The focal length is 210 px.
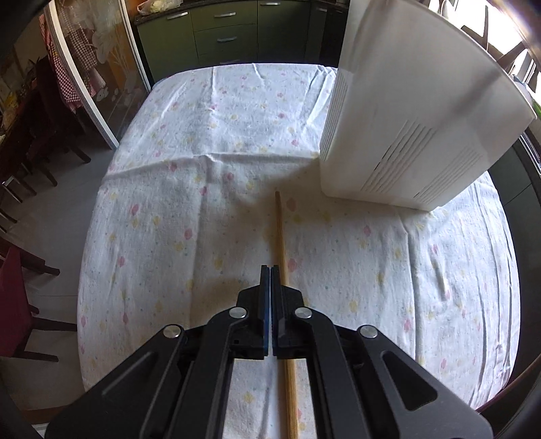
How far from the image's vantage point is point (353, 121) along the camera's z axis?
97 mm

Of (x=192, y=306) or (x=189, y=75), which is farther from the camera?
(x=189, y=75)

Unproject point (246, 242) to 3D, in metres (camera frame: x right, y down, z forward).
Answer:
(-0.017, 0.016, 0.155)

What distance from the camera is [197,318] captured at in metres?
0.131

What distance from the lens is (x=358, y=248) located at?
154mm

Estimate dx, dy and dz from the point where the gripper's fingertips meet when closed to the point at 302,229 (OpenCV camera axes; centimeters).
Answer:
(2.7, -2.9, 2.9)

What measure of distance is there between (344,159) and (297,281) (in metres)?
0.090

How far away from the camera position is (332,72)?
0.913 feet

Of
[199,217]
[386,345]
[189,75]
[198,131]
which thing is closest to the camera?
[386,345]

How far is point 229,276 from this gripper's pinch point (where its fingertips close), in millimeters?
32

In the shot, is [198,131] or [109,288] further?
[198,131]

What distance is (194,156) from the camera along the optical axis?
0.620ft

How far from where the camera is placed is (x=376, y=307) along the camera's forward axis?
13.5 cm

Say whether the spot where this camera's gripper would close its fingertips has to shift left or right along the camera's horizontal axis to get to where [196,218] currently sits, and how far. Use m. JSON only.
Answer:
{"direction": "left", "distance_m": 0.058}

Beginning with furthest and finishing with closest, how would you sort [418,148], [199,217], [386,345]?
[199,217] > [418,148] > [386,345]

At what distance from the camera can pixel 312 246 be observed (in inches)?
6.08

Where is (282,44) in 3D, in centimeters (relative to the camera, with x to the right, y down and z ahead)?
(11.0, -142.4, 121.6)

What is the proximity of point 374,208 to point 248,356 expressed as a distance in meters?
0.157

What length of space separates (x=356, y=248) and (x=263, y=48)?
1.779 metres

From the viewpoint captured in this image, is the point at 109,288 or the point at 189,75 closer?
the point at 109,288

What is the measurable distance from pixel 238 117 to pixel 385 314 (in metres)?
0.244

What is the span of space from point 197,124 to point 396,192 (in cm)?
21.4

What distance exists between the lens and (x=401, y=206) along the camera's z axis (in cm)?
16.8

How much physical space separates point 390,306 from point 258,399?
12.2 centimetres

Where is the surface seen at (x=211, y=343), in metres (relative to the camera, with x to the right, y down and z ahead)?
(-0.020, 0.042, 0.061)

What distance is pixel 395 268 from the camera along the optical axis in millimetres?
147

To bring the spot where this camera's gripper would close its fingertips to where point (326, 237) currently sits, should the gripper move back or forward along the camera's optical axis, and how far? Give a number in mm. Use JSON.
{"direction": "forward", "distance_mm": 27}
